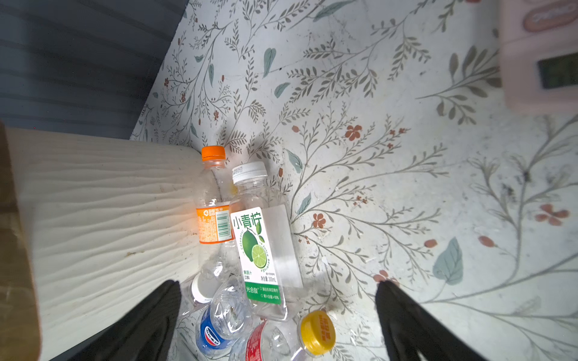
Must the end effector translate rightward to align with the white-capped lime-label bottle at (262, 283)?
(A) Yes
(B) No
(B) No

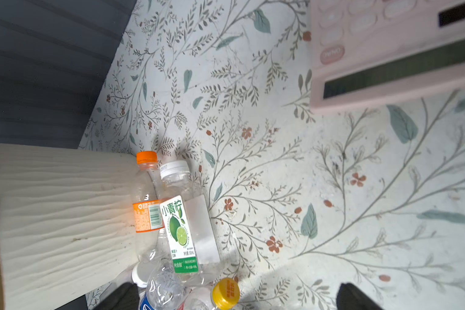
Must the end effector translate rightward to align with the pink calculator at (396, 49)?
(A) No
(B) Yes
(B) Yes

